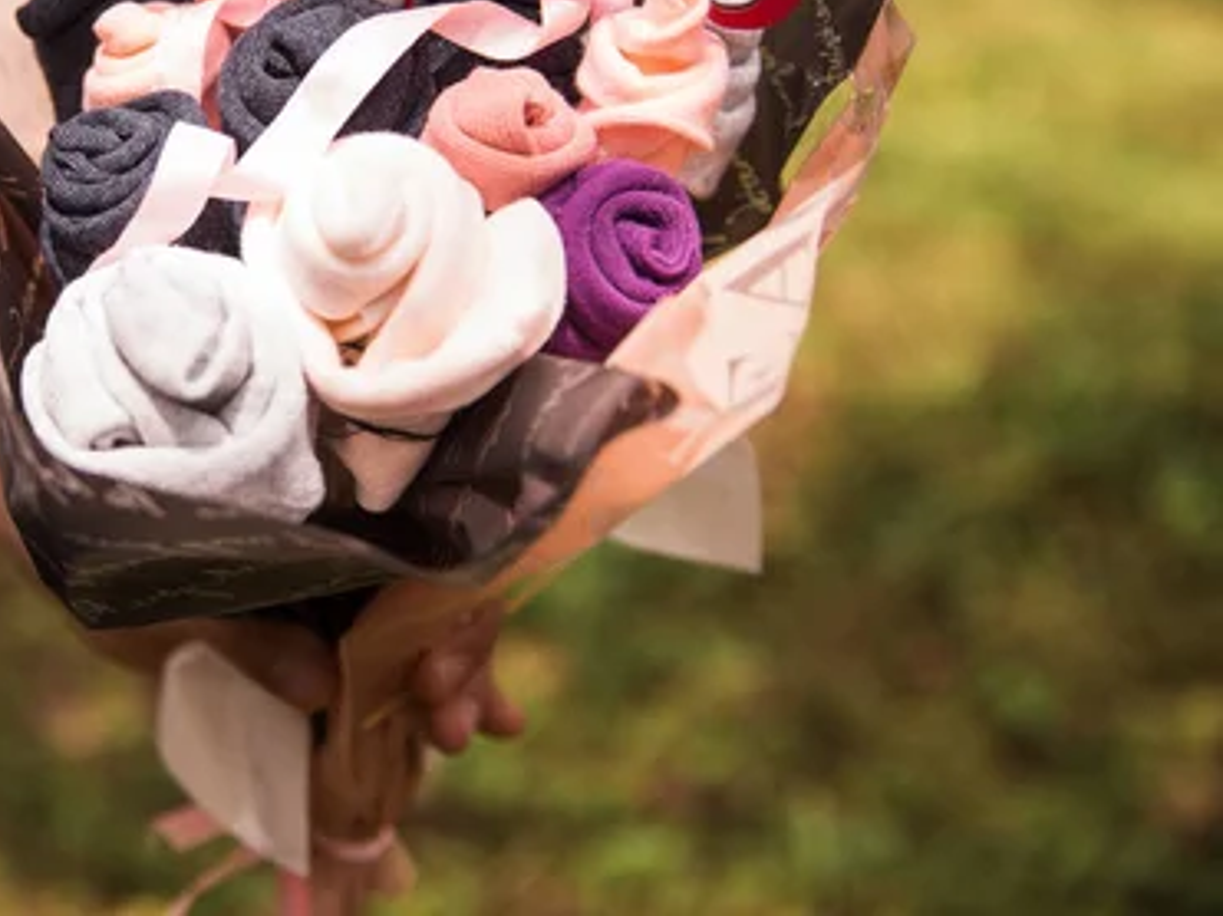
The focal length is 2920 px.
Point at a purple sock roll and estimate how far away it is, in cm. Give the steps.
Location: (621, 252)
Opposite edges: (585, 360), (647, 166)
Apparent size = √((647 - 585)² + (360 - 166)²) = 204 px
Real size ≈ 5.0 cm
Distance from the camera = focal length × real size / apparent size = 2920 × 5.0 / 204 = 71.6 cm
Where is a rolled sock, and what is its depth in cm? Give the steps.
Location: (403, 294)
Opposite edges: (380, 133), (397, 499)
Apparent size = √((397 - 380)² + (499 - 133)²) = 366 px
Real size ≈ 8.6 cm
Distance from the camera = focal length × real size / apparent size = 2920 × 8.6 / 366 = 68.6 cm
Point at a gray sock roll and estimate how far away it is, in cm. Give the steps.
Location: (179, 383)
Opposite edges: (51, 314), (321, 469)
Apparent size = √((321 - 51)² + (469 - 314)²) = 311 px
Real size ≈ 7.2 cm
Distance from the camera = focal length × real size / apparent size = 2920 × 7.2 / 311 = 67.6 cm
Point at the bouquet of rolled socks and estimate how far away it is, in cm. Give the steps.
Location: (357, 225)
Opposite edges: (28, 357), (753, 87)
Apparent size = √((753 - 28)² + (357 - 87)²) = 774 px
Real size ≈ 18.6 cm
Distance from the camera = focal length × real size / apparent size = 2920 × 18.6 / 774 = 70.2 cm
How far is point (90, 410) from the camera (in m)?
0.681
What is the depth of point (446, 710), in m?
0.832
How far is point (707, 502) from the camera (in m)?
0.829
